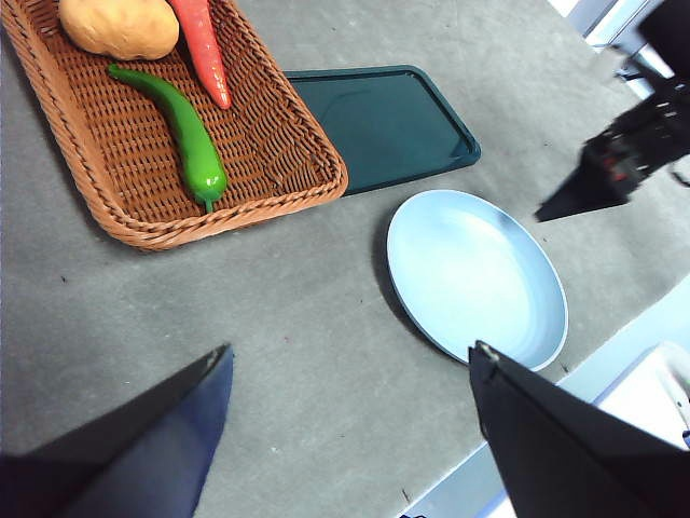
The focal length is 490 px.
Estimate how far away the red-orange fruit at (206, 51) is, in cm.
42.2
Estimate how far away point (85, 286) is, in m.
0.334
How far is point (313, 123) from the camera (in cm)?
42.0
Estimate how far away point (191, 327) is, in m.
0.349
